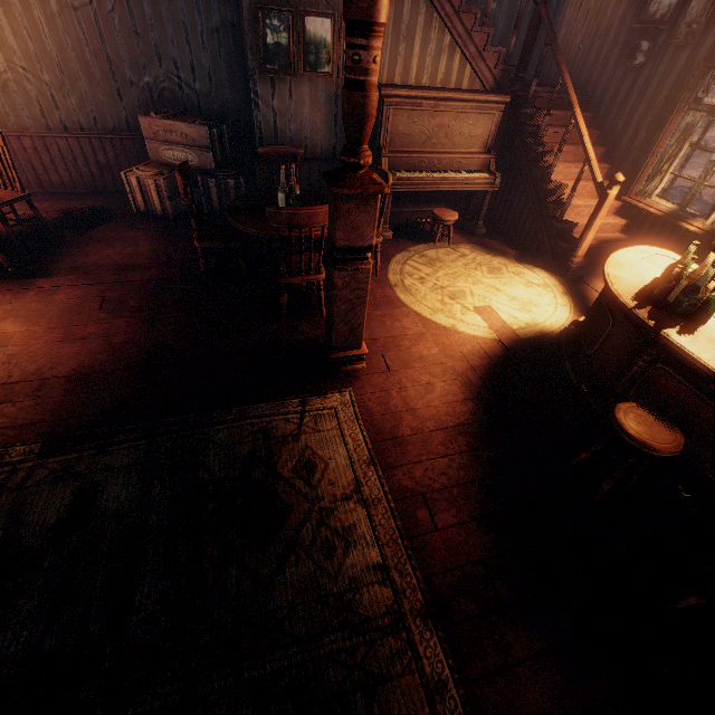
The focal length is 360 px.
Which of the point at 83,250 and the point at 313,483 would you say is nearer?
the point at 313,483

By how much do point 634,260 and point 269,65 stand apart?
16.2 ft

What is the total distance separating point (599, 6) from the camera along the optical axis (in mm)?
5520

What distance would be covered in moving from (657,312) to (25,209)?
8.02 m

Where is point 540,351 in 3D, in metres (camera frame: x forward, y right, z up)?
(3.86, 1.97, 0.07)

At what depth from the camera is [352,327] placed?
312cm

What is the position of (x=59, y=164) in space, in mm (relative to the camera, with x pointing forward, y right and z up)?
(5762, -4798, 3106)

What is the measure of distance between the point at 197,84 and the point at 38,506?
20.4 feet

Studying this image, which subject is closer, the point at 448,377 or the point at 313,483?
the point at 313,483

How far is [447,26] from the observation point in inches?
192

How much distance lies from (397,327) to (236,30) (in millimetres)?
5234

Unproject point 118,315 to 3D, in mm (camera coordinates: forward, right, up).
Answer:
(3742, -2497, 439)

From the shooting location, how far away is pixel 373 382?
3318 millimetres

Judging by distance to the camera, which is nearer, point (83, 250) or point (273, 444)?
point (273, 444)

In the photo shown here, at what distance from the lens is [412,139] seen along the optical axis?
17.2 ft

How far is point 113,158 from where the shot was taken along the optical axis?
232 inches

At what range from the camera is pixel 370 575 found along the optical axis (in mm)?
2102

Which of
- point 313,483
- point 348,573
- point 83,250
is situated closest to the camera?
point 348,573

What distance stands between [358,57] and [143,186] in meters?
4.68

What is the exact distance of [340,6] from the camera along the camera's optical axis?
4.50 metres

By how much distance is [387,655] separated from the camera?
1.84 m

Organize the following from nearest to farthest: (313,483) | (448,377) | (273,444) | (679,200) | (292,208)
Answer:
1. (313,483)
2. (273,444)
3. (292,208)
4. (448,377)
5. (679,200)

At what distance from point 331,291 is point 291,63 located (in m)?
3.85
